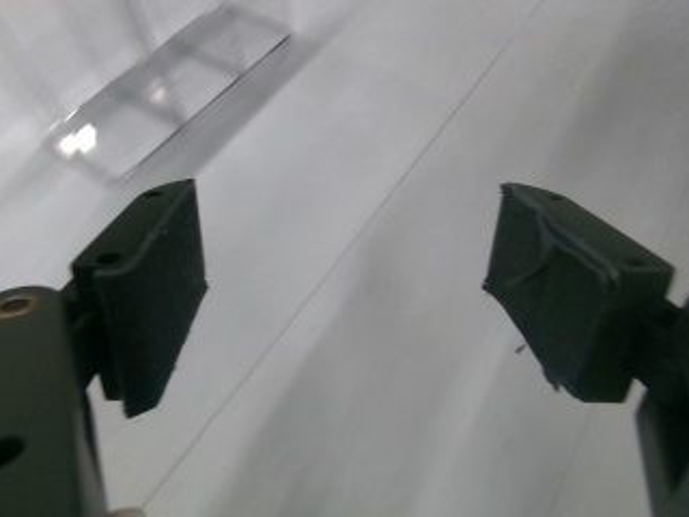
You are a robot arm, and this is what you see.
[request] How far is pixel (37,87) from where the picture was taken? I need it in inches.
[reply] 9.3 inches
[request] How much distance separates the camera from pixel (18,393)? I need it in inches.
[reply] 2.2 inches
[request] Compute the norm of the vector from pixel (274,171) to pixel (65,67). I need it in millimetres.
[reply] 147 millimetres
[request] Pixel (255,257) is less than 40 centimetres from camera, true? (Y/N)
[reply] Y
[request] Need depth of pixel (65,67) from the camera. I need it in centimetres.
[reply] 24.1 centimetres
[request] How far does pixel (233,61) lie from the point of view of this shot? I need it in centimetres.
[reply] 22.5 centimetres
